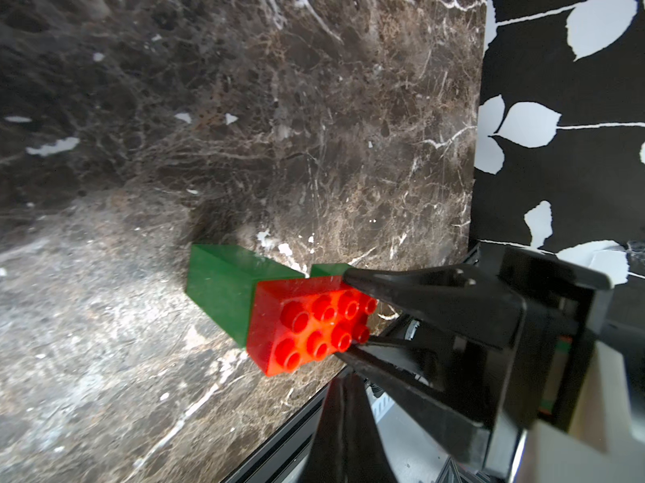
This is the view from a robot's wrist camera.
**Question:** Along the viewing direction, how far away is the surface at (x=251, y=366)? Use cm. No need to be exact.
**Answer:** 23

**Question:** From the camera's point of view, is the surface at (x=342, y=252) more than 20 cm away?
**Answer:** yes

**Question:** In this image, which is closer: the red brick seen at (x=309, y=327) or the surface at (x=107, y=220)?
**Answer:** red brick seen at (x=309, y=327)

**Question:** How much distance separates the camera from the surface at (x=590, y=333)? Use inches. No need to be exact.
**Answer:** 3

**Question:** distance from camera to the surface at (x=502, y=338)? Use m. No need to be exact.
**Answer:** 0.09

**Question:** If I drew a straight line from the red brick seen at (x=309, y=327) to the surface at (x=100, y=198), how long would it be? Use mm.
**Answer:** 125

